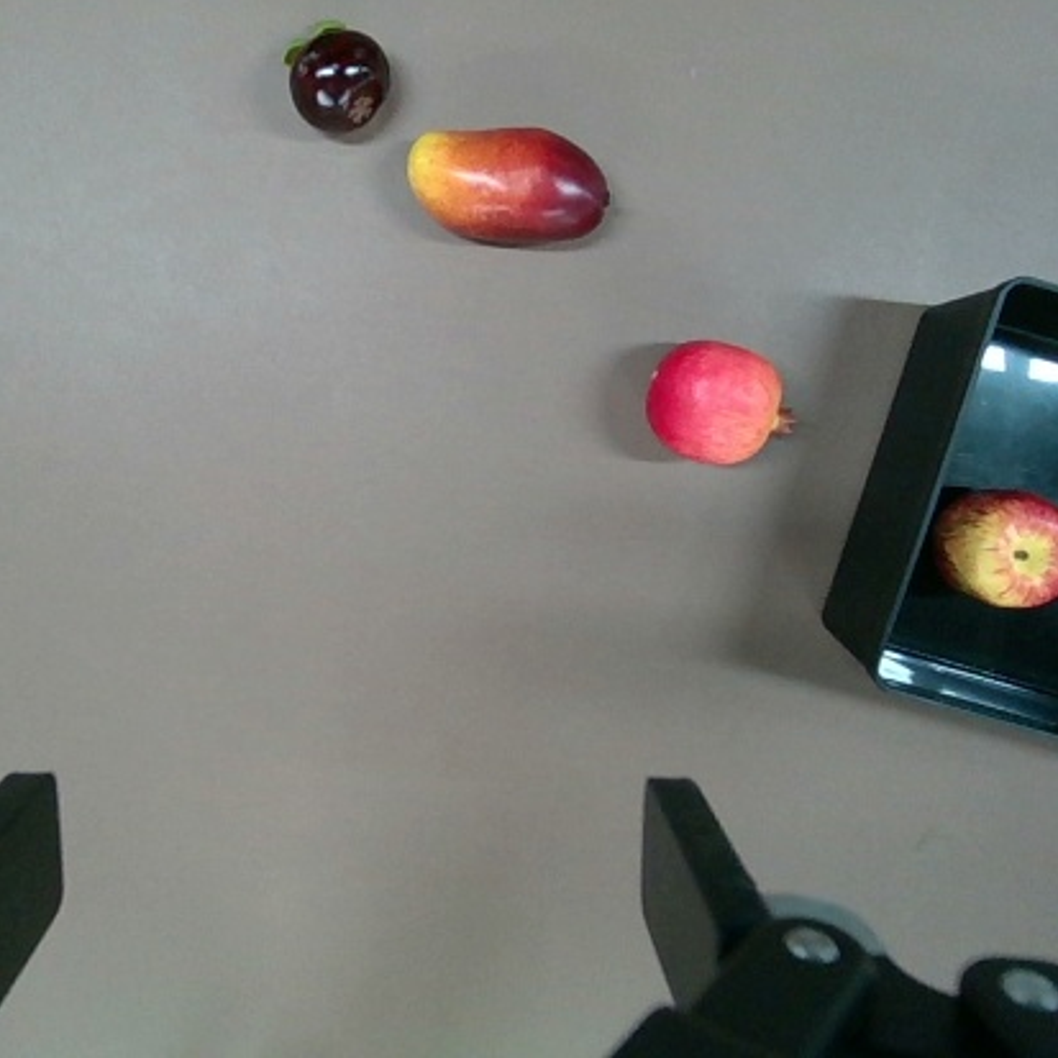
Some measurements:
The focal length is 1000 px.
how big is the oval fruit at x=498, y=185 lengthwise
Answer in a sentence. I'd guess 4.5 inches.
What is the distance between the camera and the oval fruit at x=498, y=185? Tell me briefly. Around 22.9 inches.
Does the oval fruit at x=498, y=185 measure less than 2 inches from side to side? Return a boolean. False
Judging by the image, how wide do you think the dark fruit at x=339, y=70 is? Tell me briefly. Probably around 2.3 inches.
